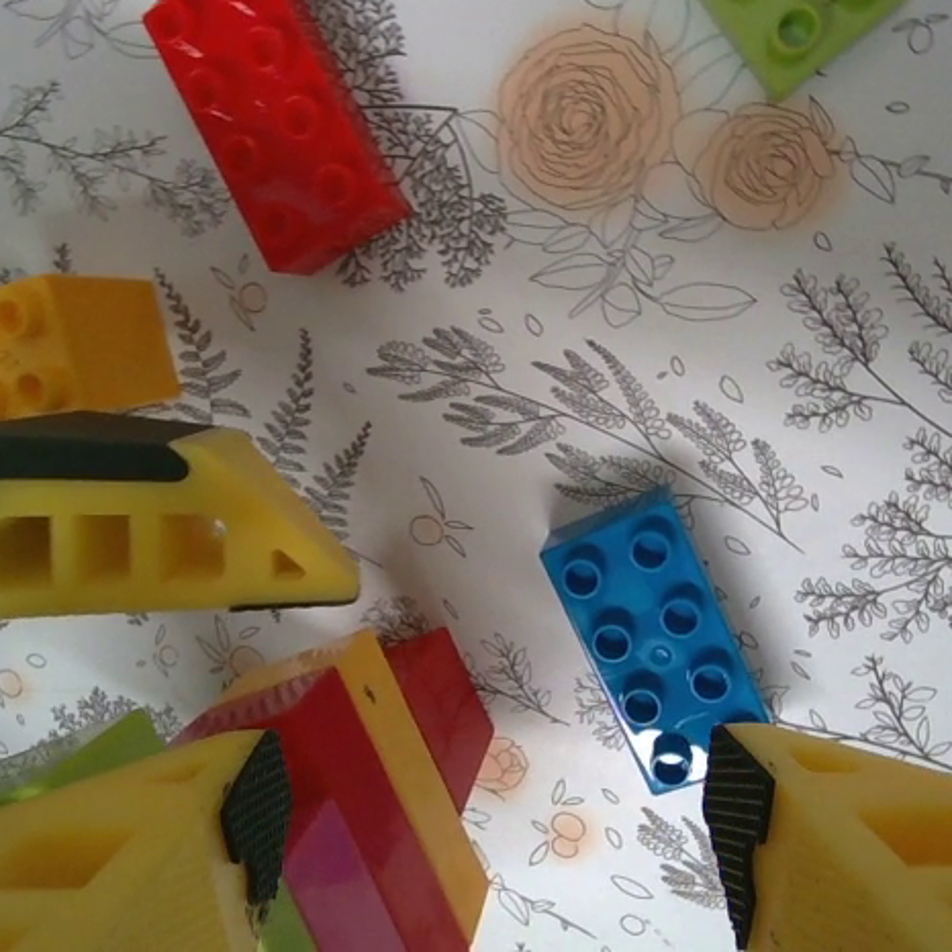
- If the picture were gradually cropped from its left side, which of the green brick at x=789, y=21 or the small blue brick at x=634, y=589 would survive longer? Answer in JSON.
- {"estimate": "the green brick"}
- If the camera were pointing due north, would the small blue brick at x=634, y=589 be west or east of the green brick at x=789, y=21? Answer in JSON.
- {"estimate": "west"}
